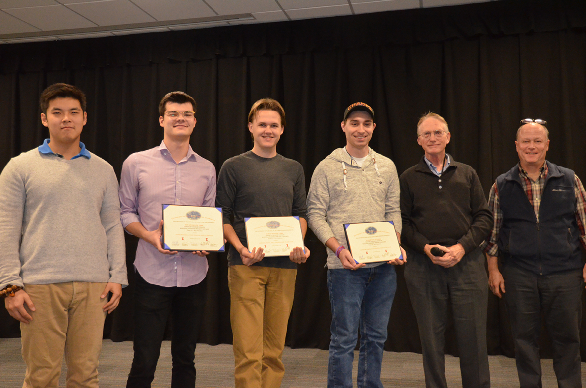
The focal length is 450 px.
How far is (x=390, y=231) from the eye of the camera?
258 cm

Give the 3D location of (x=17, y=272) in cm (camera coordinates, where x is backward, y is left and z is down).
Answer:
(-204, 126, 36)

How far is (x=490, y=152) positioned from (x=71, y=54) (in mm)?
4857

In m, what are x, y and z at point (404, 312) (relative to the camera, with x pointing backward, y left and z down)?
(-4.48, -1.13, 1.20)

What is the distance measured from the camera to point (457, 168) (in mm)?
2795

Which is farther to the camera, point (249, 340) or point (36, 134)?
point (36, 134)

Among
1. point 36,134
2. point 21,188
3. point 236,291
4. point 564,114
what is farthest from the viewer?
point 36,134

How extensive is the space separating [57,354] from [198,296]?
732 mm

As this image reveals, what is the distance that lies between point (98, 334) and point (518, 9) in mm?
4502

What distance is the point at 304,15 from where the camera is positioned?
183 inches

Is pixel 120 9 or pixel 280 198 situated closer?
pixel 280 198

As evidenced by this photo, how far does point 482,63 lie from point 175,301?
3.72m

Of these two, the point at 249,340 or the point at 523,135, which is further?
the point at 523,135

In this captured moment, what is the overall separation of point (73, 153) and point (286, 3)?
2.87m

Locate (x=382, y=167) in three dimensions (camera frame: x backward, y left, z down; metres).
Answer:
(-2.77, -0.56, -0.17)

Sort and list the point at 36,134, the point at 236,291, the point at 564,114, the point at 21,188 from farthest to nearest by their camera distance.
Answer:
the point at 36,134 → the point at 564,114 → the point at 236,291 → the point at 21,188

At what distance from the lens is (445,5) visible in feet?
14.5

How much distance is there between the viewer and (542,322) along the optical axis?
4324mm

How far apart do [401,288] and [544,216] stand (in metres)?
1.87

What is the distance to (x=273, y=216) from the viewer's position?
2553 mm

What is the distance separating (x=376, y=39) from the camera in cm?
460

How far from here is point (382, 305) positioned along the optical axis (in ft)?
8.52

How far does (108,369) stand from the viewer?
3920mm
